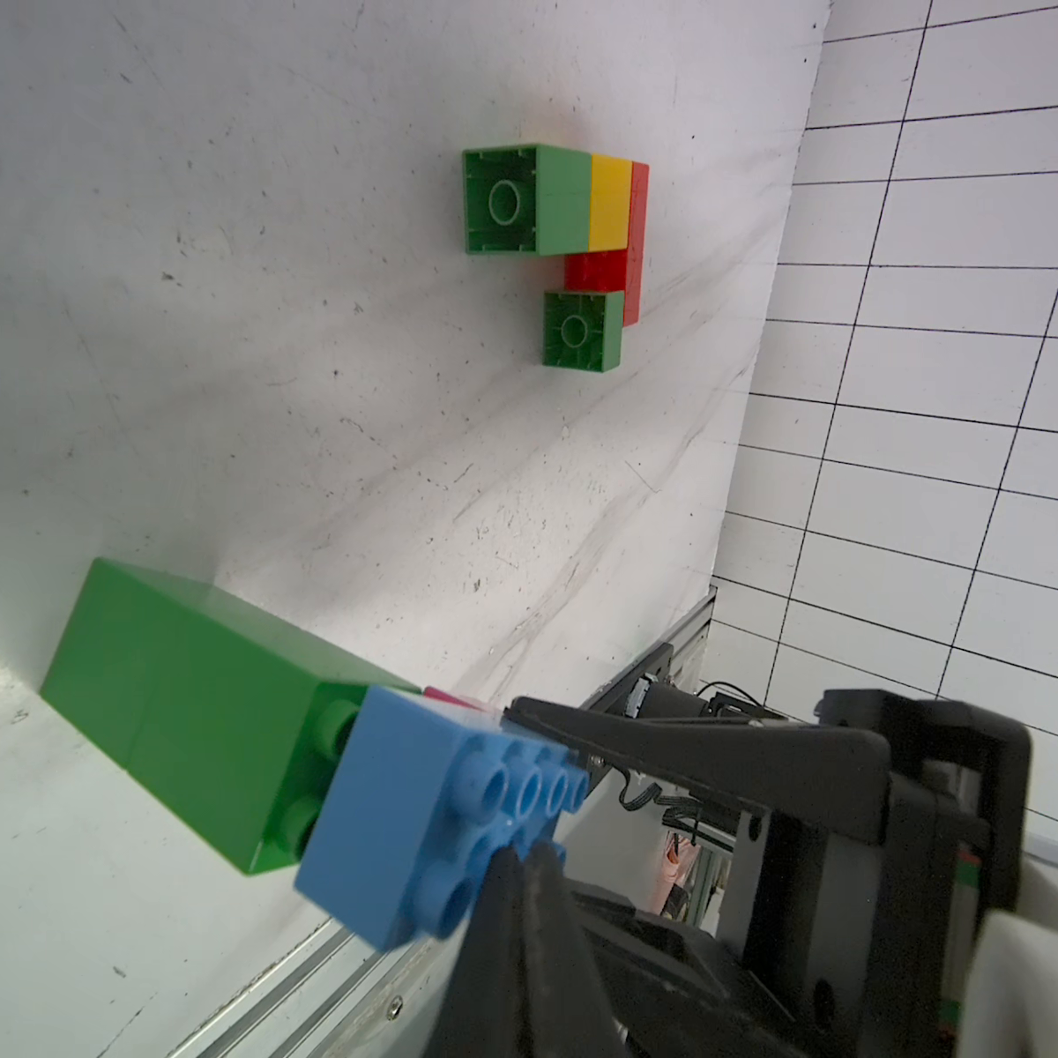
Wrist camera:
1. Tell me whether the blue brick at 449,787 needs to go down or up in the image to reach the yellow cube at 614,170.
Up.
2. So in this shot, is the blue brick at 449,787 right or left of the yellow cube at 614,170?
Left.
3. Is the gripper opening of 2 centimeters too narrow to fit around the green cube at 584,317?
Yes.
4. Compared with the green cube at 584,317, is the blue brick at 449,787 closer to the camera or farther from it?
Closer.
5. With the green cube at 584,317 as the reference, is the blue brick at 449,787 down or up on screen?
Down.
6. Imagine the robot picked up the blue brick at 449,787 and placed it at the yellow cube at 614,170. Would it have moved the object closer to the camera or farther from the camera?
Farther.
